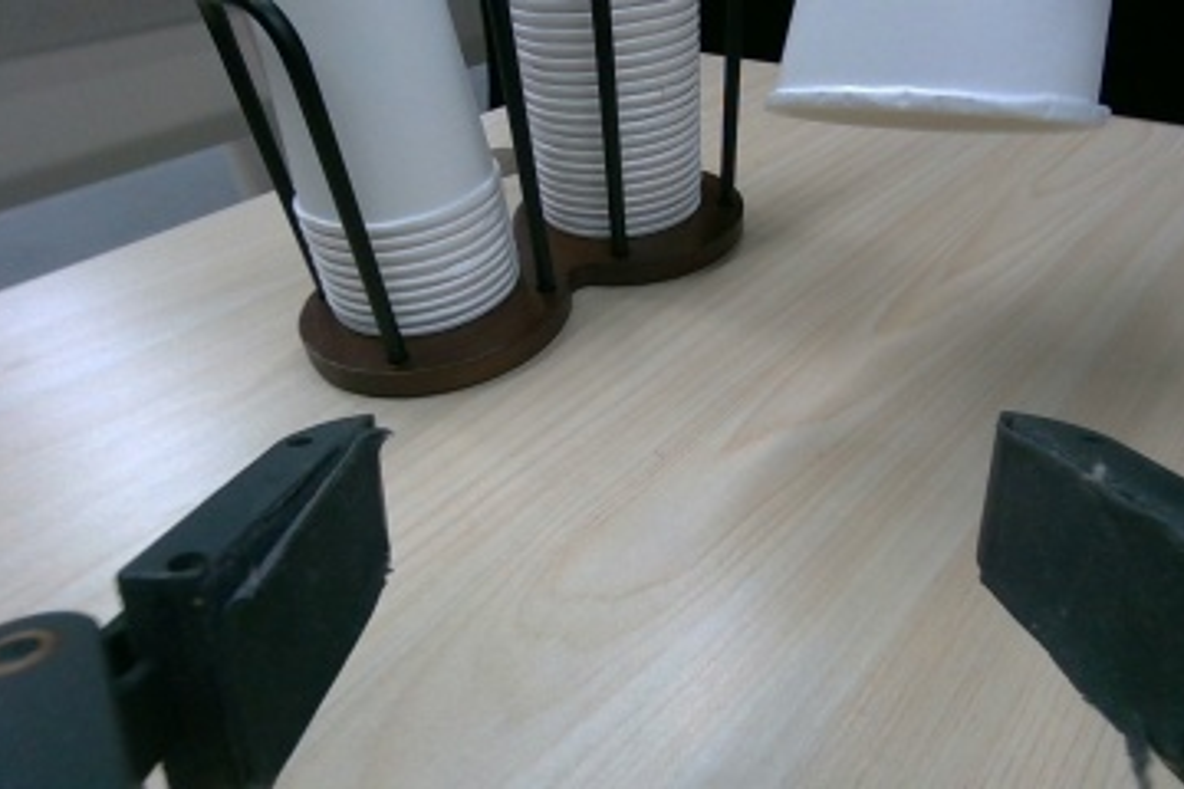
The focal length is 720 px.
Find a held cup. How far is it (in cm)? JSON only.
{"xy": [938, 57], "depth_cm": 14.7}
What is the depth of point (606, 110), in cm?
25.5
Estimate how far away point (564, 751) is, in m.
0.15
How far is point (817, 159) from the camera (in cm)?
39.2
